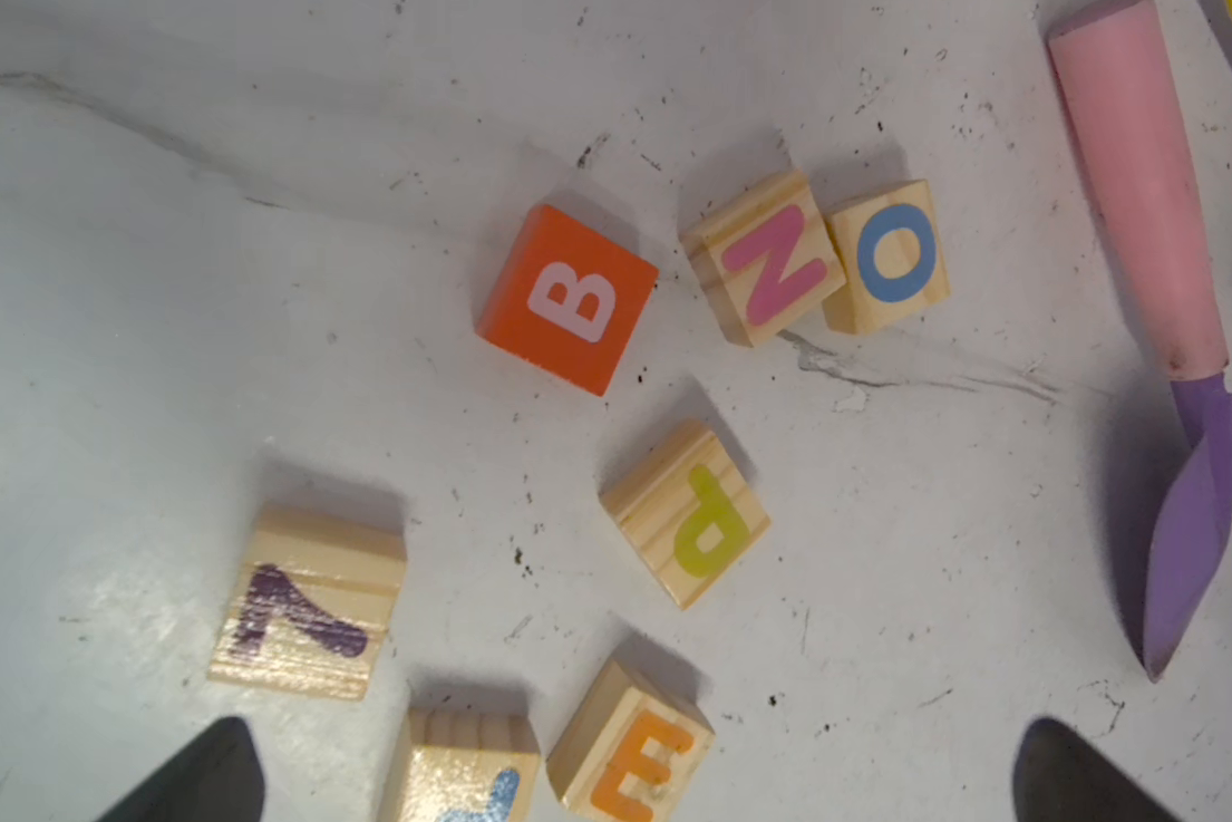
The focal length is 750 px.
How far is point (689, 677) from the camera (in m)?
0.197
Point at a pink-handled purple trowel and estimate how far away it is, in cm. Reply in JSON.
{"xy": [1106, 42], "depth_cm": 20.0}
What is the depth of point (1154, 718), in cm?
26.8
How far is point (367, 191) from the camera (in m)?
0.156
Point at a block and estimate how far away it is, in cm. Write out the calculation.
Position in the image: (571, 293)
Opposite edges: (537, 365), (600, 234)
Size in the image = sqrt((600 - 537)^2 + (365 - 234)^2) = 145 px
Actual size ≈ 2.9 cm
Distance = focal length * actual size / size in the image = 750 * 2.9 / 145 = 15.0 cm
